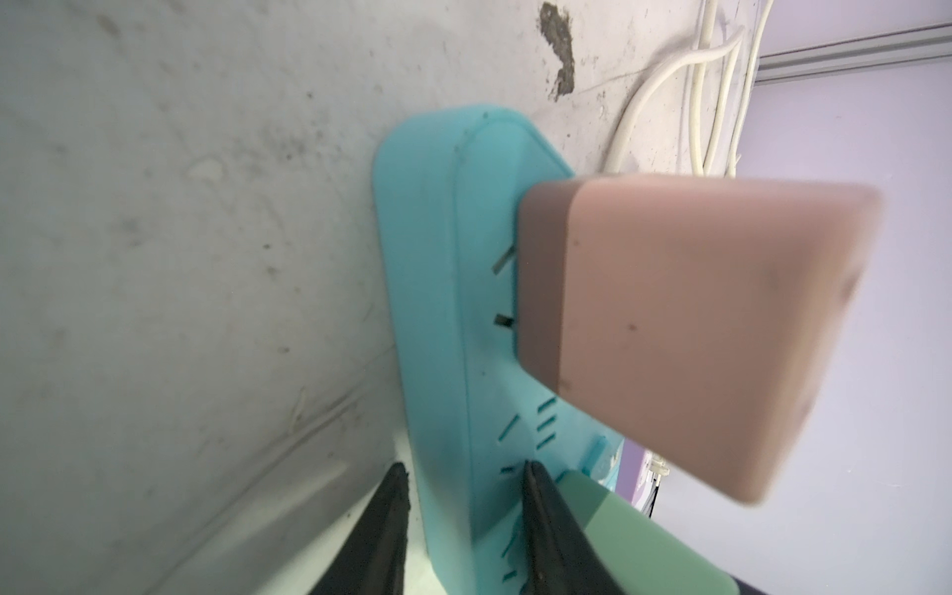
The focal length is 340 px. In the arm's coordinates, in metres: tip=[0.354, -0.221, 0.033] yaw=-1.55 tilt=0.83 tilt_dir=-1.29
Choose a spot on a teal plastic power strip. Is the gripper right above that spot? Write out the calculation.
Teal plastic power strip: pixel (443, 309)
Going straight down, the gripper lands at: (465, 486)
Gap right in the picture ≈ -0.012 m
Gap up in the picture ≈ 0.052 m
Picture right, in the arm's axes = (cos(yaw), sin(yaw)) = (cos(-1.55), sin(-1.55)) = (0.021, -1.000)
Picture up, in the arm's axes = (-sin(yaw), cos(yaw)) = (1.000, 0.021)
Move = gap right * picture right + gap up * picture up = -0.012 * (0.021, -1.000) + 0.052 * (1.000, 0.021) = (0.052, 0.013) m
New position = tip + move = (0.354, -0.221) + (0.052, 0.013) = (0.406, -0.208) m
Distance to move = sqrt(0.052^2 + 0.013^2) = 0.054 m
Lined up (within 0.02 m)? 0.054 >= 0.02, so no
